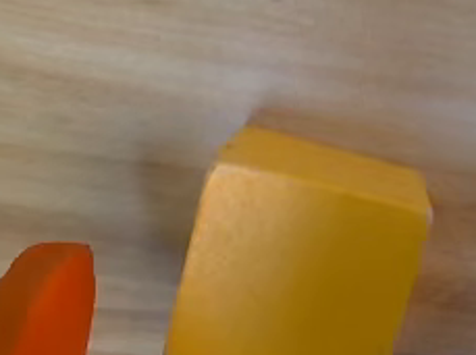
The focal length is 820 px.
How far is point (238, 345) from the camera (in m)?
0.142
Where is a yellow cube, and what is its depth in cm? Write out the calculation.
Pixel: (308, 233)
Endpoints: (191, 240), (406, 298)
Size in the image = sqrt((406 - 191)^2 + (298 - 240)^2) = 223 px
Actual size ≈ 3.8 cm
Distance from the camera = focal length * actual size / size in the image = 820 * 3.8 / 223 = 14.0 cm
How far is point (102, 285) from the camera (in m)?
0.185
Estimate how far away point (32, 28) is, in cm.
17.2
